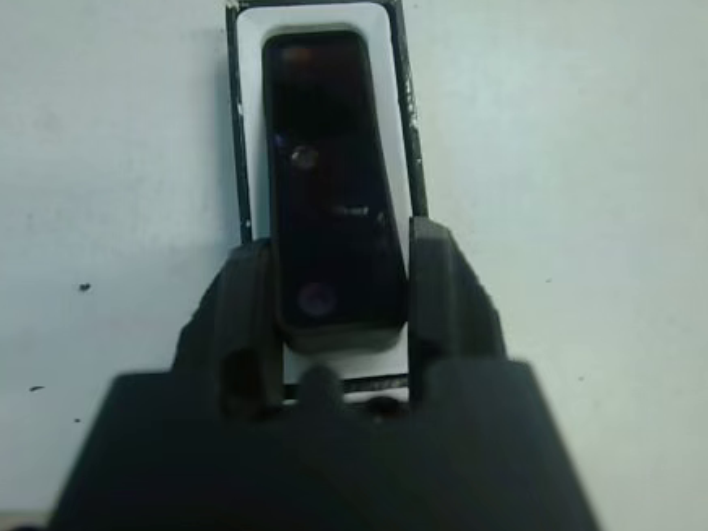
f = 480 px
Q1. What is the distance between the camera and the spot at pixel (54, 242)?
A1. I'd say 13.4 cm.

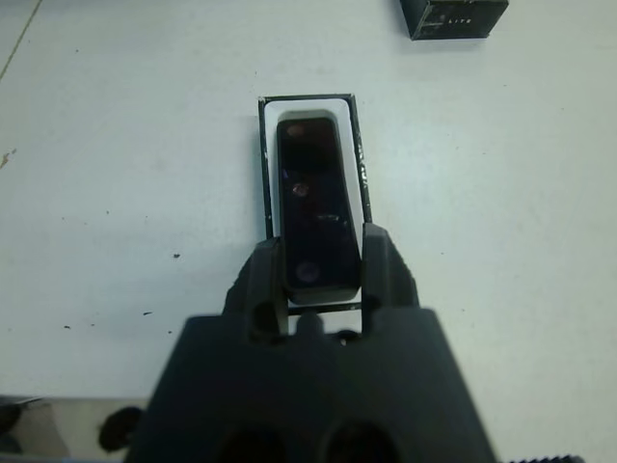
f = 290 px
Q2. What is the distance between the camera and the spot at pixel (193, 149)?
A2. I'd say 15.3 cm.

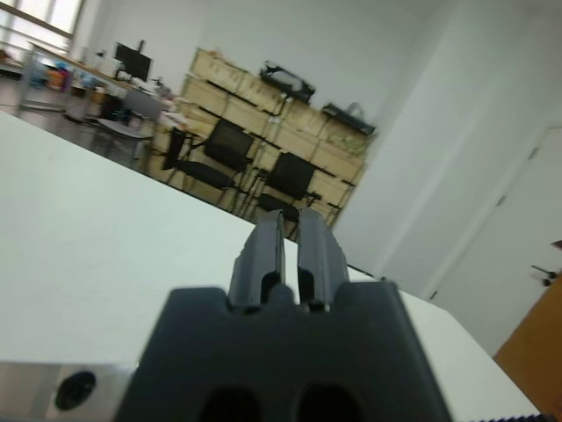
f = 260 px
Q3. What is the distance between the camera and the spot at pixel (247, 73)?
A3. I'd say 274.0 cm.

